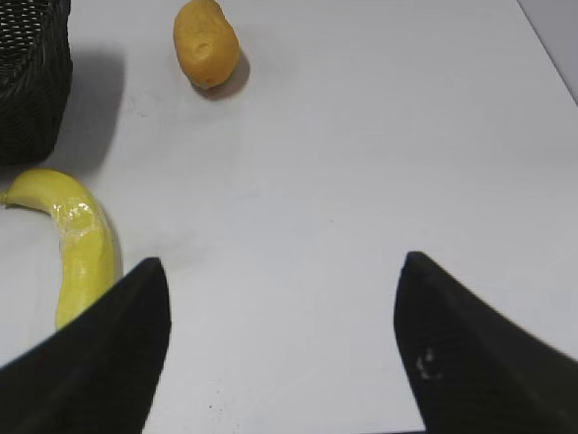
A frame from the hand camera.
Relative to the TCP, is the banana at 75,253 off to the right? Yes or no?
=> No
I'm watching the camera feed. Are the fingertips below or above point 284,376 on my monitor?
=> Above
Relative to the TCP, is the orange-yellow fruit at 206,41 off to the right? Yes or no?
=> No
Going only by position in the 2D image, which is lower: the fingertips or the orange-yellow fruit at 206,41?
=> The fingertips
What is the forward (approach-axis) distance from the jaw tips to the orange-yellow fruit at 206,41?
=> 36.0 cm
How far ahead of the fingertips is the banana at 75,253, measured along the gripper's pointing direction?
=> 19.8 cm
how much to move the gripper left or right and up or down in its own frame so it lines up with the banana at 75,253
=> Left: 14.3 cm and down: 10.5 cm
